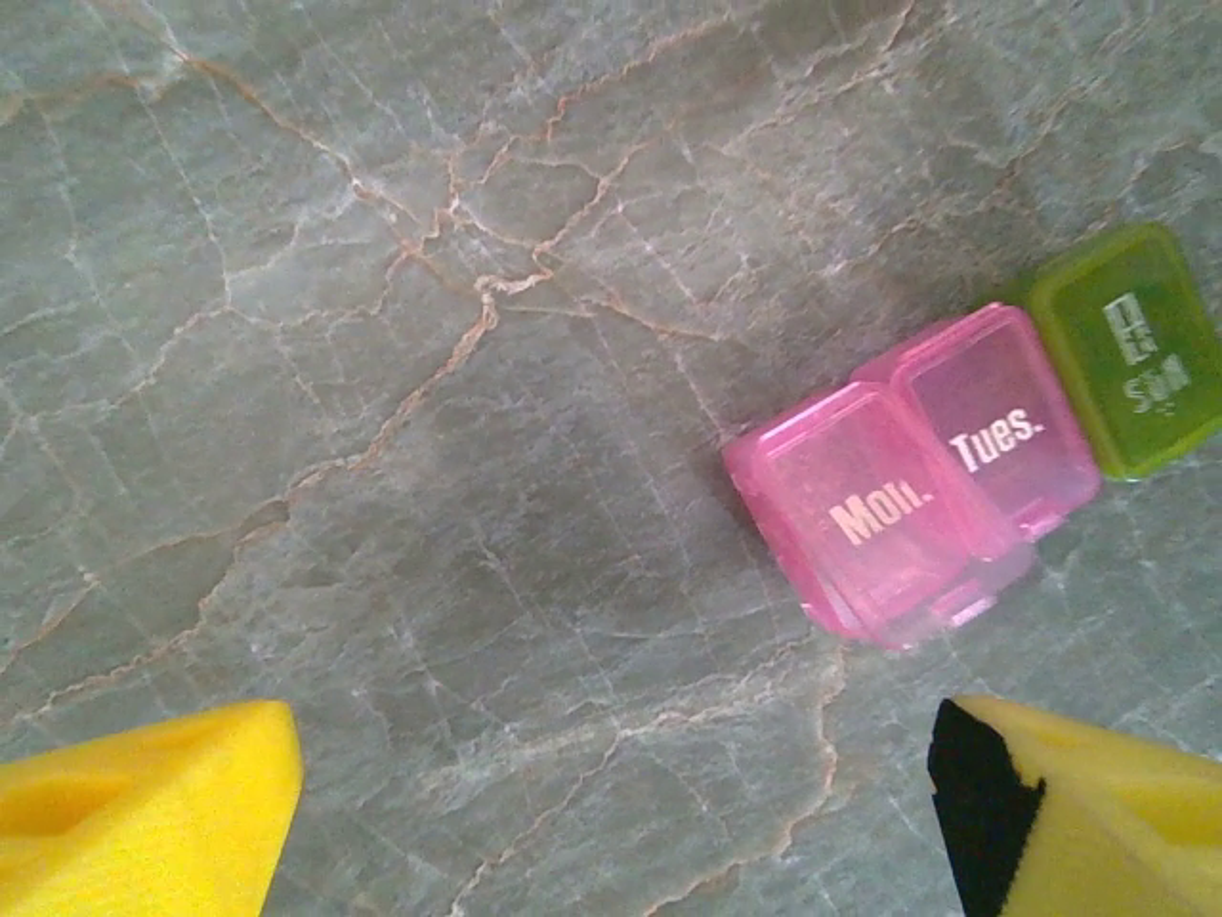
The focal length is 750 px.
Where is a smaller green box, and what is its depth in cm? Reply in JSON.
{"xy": [1117, 310], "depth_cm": 13.0}
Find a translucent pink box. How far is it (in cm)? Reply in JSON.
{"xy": [892, 549], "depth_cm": 13.0}
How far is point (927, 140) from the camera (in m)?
0.147
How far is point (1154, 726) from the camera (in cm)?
16.4
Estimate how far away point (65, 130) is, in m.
0.129
